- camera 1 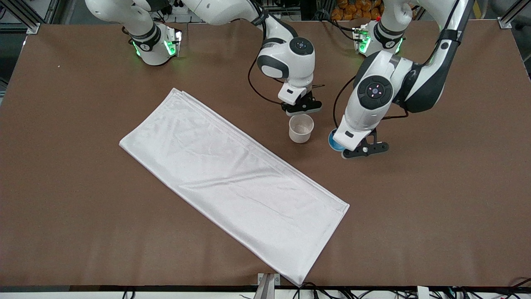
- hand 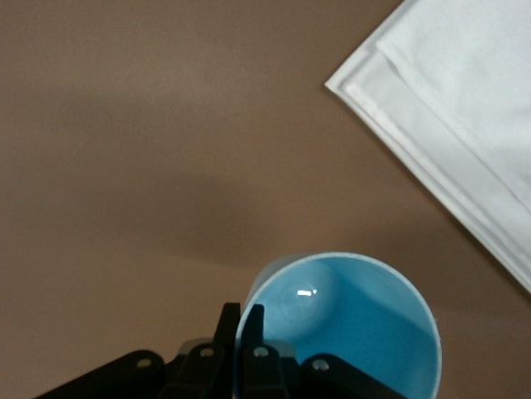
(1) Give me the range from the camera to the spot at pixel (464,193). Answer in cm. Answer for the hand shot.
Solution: It's about 27.0 centimetres away.
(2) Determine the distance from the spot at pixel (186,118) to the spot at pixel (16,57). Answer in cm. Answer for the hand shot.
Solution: 13.7 centimetres
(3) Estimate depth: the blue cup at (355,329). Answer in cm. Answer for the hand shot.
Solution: It's roughly 18.4 centimetres from the lens.
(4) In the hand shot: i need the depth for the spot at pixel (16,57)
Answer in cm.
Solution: 26.9 centimetres.
